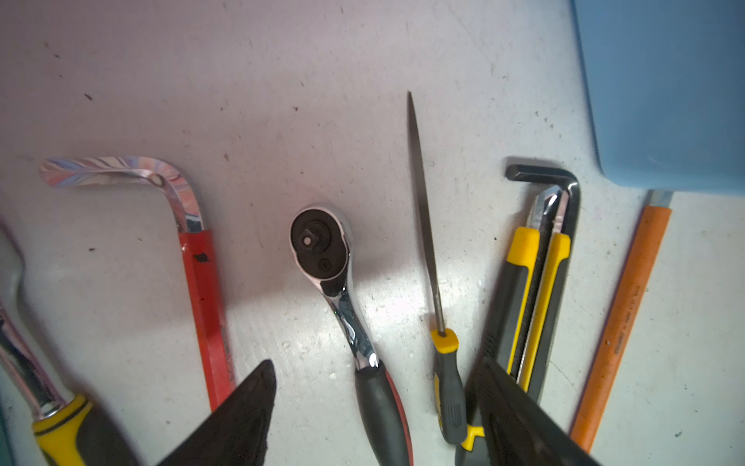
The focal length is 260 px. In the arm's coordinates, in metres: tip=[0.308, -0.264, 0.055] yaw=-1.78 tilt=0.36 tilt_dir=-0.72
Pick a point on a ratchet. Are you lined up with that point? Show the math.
Ratchet: pixel (322, 246)
Spot straight below the gripper: (359, 328)
Gap right in the image ~ -0.017 m
Gap up in the image ~ 0.041 m
Image right, in the arm's axes = (cos(yaw), sin(yaw)) = (cos(-1.78), sin(-1.78)) = (-0.208, -0.978)
Image up, in the arm's axes = (-sin(yaw), cos(yaw)) = (0.978, -0.208)
Move = gap right * image right + gap up * image up = -0.017 * (-0.208, -0.978) + 0.041 * (0.978, -0.208) = (0.044, 0.008) m
New position = tip + move = (0.308, -0.264) + (0.044, 0.008) = (0.352, -0.256) m
Distance to move = sqrt(0.044**2 + 0.008**2) = 0.045 m
Lined up (within 0.02 m)? 0.045 >= 0.02, so no
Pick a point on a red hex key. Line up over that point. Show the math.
Red hex key: pixel (202, 282)
Spot straight below the gripper: (359, 328)
Gap right in the image ~ -0.068 m
Gap up in the image ~ 0.025 m
Image right, in the arm's axes = (cos(yaw), sin(yaw)) = (cos(-1.78), sin(-1.78)) = (-0.208, -0.978)
Image up, in the arm's axes = (-sin(yaw), cos(yaw)) = (0.978, -0.208)
Move = gap right * image right + gap up * image up = -0.068 * (-0.208, -0.978) + 0.025 * (0.978, -0.208) = (0.039, 0.061) m
New position = tip + move = (0.308, -0.264) + (0.039, 0.061) = (0.347, -0.203) m
Distance to move = sqrt(0.039**2 + 0.061**2) = 0.072 m
Lined up before moving (within 0.02 m)? 0.072 >= 0.02, so no
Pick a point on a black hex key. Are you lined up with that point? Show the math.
Black hex key: pixel (540, 172)
Spot straight below the gripper: (359, 328)
Gap right in the image ~ 0.093 m
Gap up in the image ~ 0.071 m
Image right, in the arm's axes = (cos(yaw), sin(yaw)) = (cos(-1.78), sin(-1.78)) = (-0.208, -0.978)
Image up, in the arm's axes = (-sin(yaw), cos(yaw)) = (0.978, -0.208)
Move = gap right * image right + gap up * image up = 0.093 * (-0.208, -0.978) + 0.071 * (0.978, -0.208) = (0.050, -0.106) m
New position = tip + move = (0.308, -0.264) + (0.050, -0.106) = (0.358, -0.370) m
Distance to move = sqrt(0.050**2 + (-0.106)**2) = 0.117 m
Lined up (within 0.02 m)? 0.117 >= 0.02, so no
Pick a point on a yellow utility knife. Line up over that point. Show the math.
Yellow utility knife: pixel (532, 290)
Spot straight below the gripper: (359, 328)
Gap right in the image ~ 0.097 m
Gap up in the image ~ 0.011 m
Image right, in the arm's axes = (cos(yaw), sin(yaw)) = (cos(-1.78), sin(-1.78)) = (-0.208, -0.978)
Image up, in the arm's axes = (-sin(yaw), cos(yaw)) = (0.978, -0.208)
Move = gap right * image right + gap up * image up = 0.097 * (-0.208, -0.978) + 0.011 * (0.978, -0.208) = (-0.009, -0.097) m
New position = tip + move = (0.308, -0.264) + (-0.009, -0.097) = (0.299, -0.361) m
Distance to move = sqrt((-0.009)**2 + (-0.097)**2) = 0.097 m
Lined up before moving (within 0.02 m)? 0.097 >= 0.02, so no
